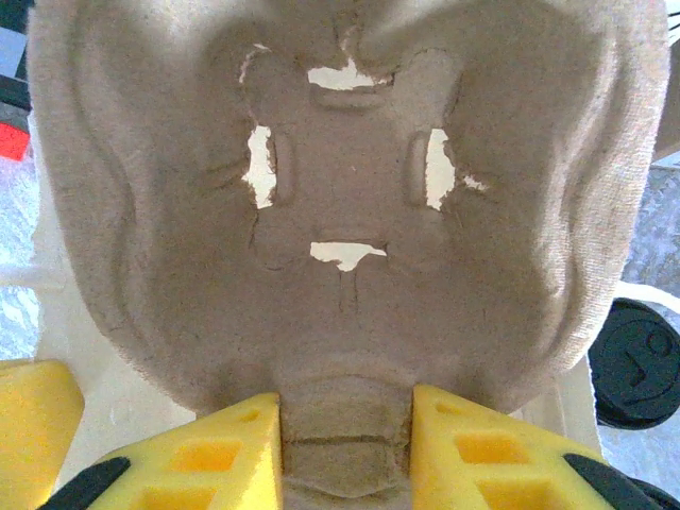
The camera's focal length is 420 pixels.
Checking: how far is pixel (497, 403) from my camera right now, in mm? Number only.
86
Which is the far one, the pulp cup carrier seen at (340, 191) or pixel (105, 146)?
pulp cup carrier seen at (340, 191)
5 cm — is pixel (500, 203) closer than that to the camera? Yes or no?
No
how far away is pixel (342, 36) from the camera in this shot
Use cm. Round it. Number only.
9
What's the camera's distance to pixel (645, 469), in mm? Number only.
327
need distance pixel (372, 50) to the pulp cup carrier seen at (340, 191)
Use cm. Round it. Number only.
3
